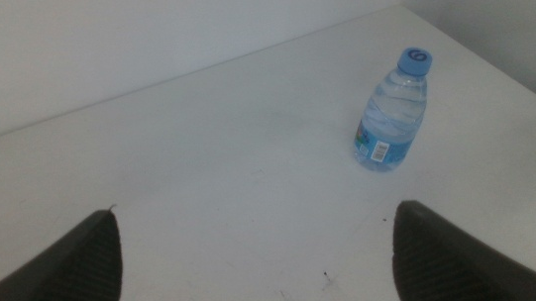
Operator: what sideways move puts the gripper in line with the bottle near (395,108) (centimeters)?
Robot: Right: 16.2 centimeters
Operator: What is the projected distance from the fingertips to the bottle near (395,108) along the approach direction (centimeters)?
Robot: 35.7 centimeters
